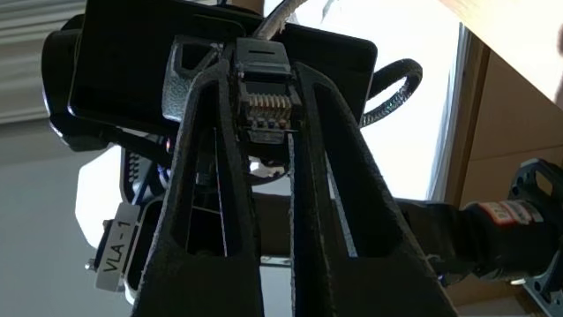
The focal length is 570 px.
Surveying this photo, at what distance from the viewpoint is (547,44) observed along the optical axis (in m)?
0.597

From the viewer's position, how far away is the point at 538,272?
0.627 m

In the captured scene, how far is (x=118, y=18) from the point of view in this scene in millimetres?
213

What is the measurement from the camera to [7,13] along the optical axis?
248.6cm

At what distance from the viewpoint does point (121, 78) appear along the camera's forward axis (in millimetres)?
217

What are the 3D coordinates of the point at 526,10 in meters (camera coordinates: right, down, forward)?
(0.255, -0.157, 0.620)

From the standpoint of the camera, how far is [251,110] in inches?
4.30

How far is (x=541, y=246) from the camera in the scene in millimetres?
610

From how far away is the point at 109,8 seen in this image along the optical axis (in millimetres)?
212

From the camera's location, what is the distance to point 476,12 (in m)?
0.712
